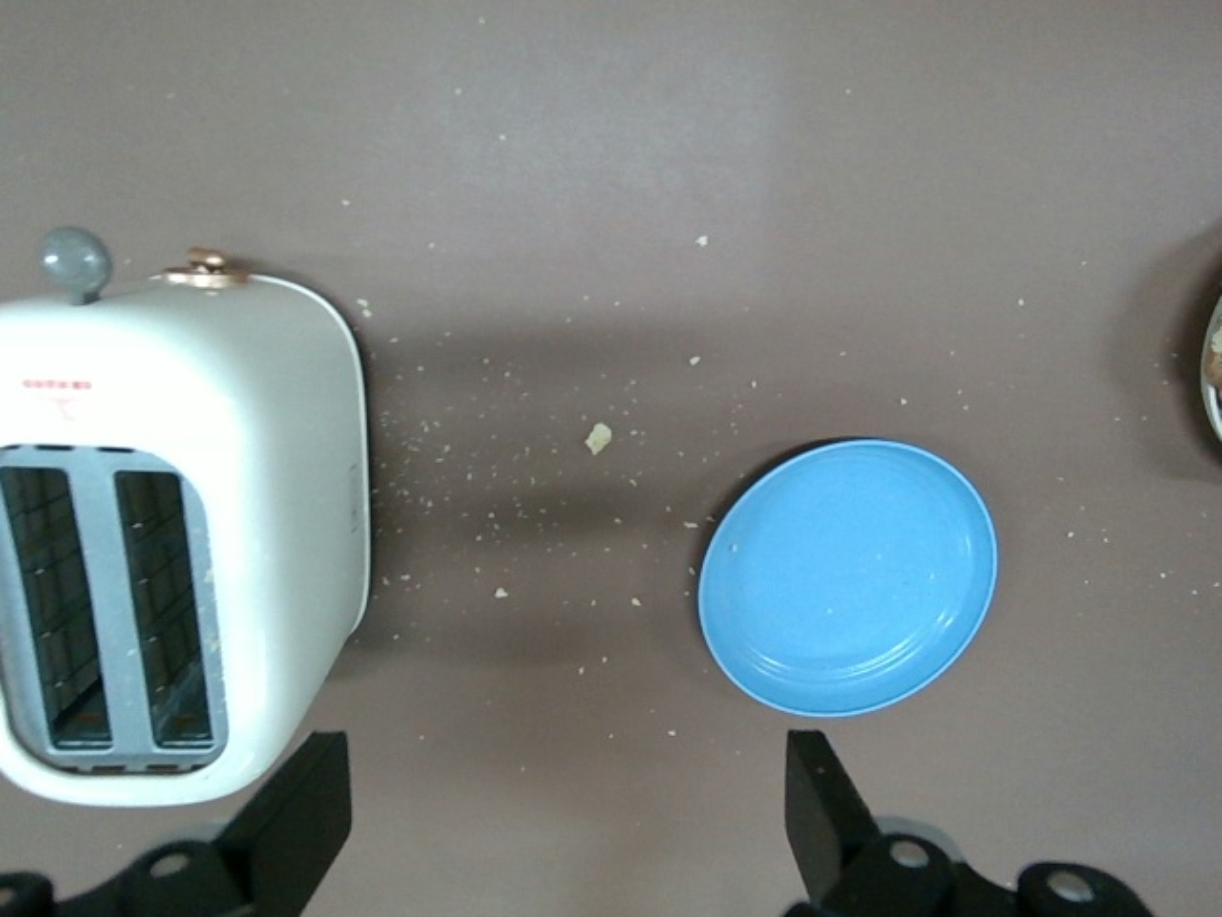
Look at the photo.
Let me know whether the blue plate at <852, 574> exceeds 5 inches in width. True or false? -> True.
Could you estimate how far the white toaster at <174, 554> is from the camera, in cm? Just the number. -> 32.7
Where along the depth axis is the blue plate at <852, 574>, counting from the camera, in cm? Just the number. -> 49.7
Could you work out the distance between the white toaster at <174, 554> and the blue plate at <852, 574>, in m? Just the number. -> 0.395
